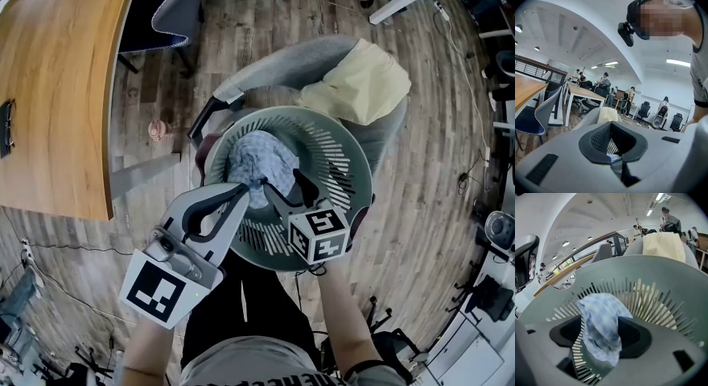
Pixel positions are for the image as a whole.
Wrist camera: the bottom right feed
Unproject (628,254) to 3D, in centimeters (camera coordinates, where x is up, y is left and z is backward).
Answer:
(14.6, -7.9, -22.1)

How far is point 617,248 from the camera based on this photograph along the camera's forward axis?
34.64 inches

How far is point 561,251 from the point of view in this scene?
138.22 inches

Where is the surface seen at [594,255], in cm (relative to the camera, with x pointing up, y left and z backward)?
(27.8, 12.8, -41.1)

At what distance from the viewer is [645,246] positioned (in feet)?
0.540

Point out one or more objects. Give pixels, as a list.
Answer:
- basket wall (670,280)
- cloth (600,328)

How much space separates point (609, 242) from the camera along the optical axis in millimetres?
4855

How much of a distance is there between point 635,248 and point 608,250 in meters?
0.435

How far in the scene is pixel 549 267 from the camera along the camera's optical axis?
343.5cm

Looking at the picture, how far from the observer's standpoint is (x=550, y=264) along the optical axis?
3345 millimetres

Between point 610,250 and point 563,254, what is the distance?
660.7 centimetres

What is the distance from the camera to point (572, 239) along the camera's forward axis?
3.344 meters

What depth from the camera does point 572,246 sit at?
13.849ft

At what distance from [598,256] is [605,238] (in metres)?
0.689

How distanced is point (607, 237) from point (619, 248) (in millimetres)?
272
